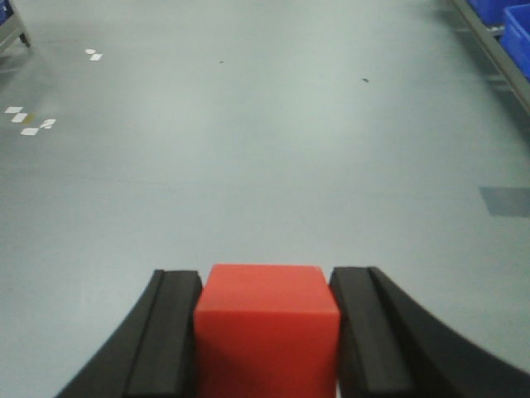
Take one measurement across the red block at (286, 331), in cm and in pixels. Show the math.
Physical size ≈ 3.4 cm
Edges: (195, 331), (338, 331)
Size in pixels = 338 - 195 = 143 px
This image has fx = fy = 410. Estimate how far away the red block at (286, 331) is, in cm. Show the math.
Depth = focal length × physical size / size in pixels = 410 × 3.4 / 143 = 9.7 cm
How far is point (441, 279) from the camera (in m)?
1.20
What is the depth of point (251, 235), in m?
1.33
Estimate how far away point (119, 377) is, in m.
0.08
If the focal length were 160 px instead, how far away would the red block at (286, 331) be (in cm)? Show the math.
Depth = focal length × physical size / size in pixels = 160 × 3.4 / 143 = 3.8 cm
